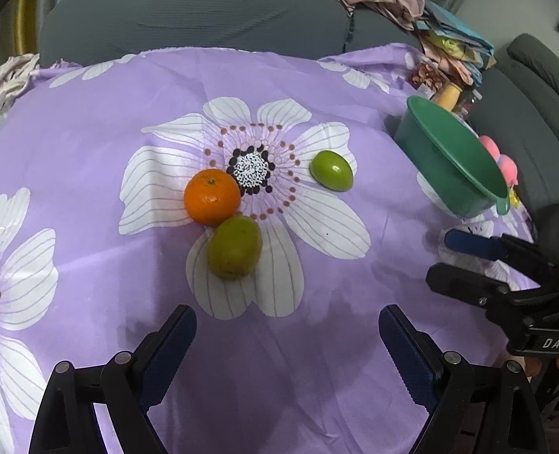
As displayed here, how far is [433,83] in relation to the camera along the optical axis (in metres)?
0.500

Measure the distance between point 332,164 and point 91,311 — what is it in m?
0.228

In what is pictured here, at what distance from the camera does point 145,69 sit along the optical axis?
0.916 feet

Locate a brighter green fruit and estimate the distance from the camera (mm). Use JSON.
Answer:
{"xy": [331, 170], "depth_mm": 220}

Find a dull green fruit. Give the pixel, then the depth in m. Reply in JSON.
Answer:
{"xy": [234, 246], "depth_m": 0.147}

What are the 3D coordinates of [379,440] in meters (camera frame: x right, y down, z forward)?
(0.060, 0.129, 0.097)

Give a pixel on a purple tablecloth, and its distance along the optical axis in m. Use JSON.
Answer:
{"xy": [91, 133], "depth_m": 0.196}

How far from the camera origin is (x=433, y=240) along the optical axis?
209mm

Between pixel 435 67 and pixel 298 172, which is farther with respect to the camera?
pixel 435 67

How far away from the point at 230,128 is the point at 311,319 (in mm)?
173

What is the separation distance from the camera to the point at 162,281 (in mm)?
125

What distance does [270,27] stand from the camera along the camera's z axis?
418 mm

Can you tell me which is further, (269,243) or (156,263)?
(269,243)

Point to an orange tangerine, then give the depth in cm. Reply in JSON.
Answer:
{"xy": [212, 196], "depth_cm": 16.1}

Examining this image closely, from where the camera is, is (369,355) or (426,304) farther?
(426,304)

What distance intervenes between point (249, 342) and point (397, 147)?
10.60 inches

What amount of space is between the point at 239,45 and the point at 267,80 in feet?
0.749

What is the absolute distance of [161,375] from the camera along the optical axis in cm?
7.0

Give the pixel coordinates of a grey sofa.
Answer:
(195,13)

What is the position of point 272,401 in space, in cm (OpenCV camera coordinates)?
(-0.5, 9.6, 11.1)

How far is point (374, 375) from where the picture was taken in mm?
132

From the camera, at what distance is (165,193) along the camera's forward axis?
162 mm
